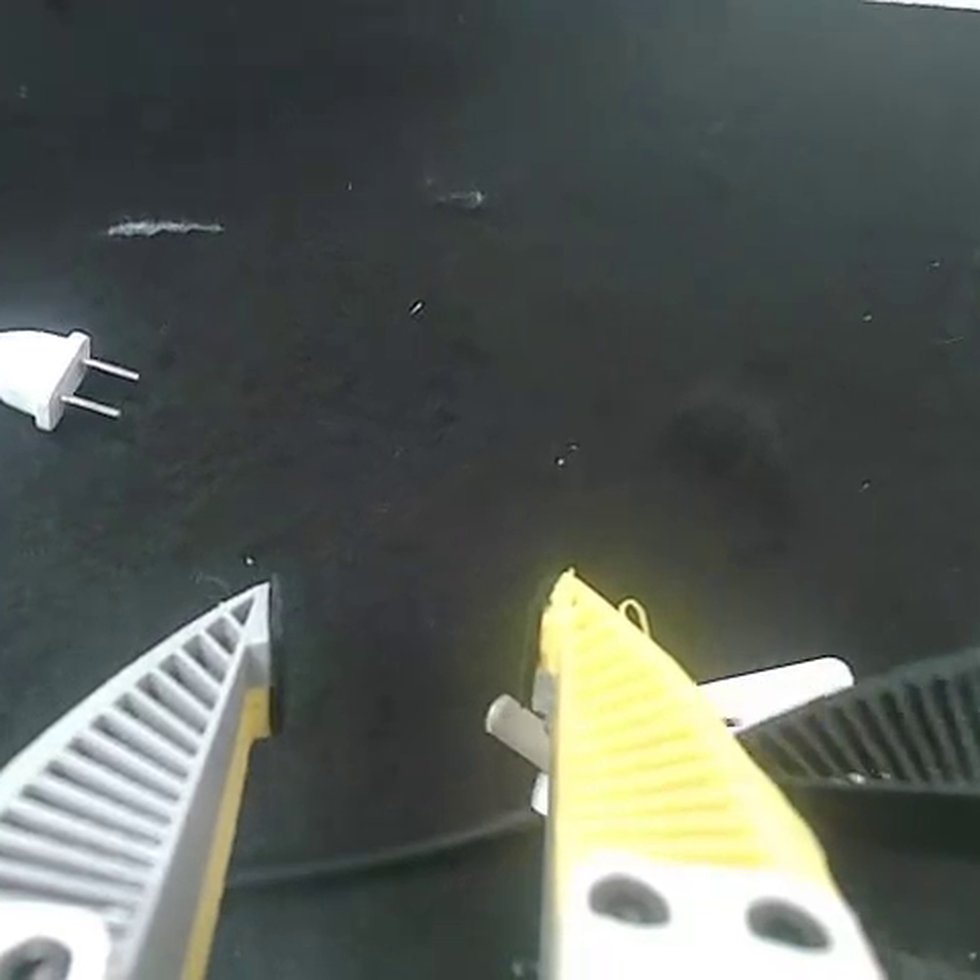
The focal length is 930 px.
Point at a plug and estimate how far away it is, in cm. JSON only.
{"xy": [35, 368], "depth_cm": 22.5}
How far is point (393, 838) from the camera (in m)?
0.182
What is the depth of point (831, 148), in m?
0.357
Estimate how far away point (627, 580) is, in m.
0.224
